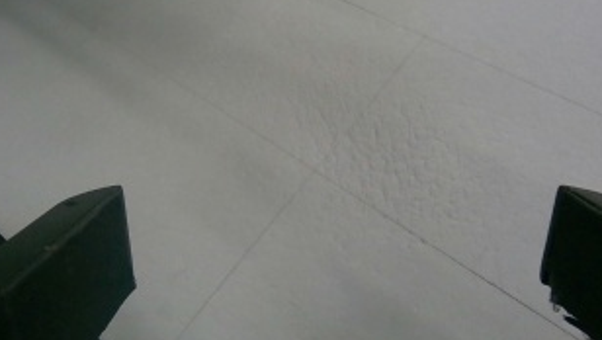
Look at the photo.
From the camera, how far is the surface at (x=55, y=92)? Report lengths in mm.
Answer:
229 millimeters
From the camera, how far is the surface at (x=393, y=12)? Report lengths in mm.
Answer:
225 millimeters
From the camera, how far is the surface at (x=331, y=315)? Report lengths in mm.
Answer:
162 millimeters
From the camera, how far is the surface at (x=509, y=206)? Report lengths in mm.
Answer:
173 millimeters
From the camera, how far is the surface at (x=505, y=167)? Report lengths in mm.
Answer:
180 millimeters
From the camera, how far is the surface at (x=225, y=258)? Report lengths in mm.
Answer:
177 millimeters
